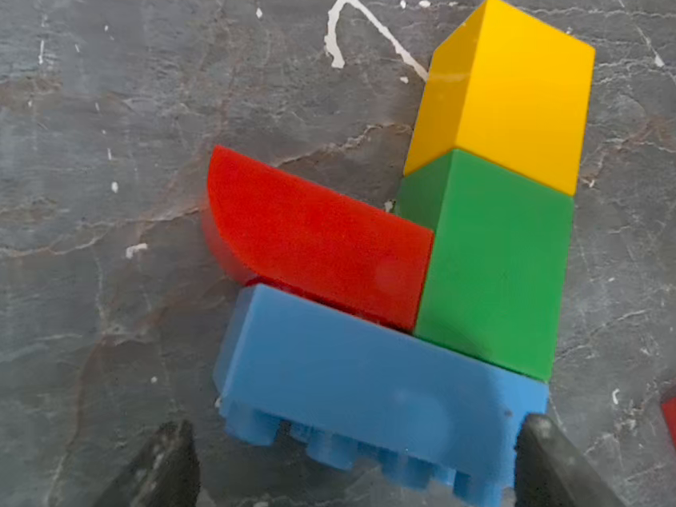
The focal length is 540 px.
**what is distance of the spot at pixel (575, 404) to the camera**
153 millimeters

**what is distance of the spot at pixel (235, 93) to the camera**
134 millimeters

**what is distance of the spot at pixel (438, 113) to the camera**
130 millimeters

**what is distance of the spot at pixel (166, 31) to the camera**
131 millimeters

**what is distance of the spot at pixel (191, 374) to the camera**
127 millimeters

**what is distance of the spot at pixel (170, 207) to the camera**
128 millimeters

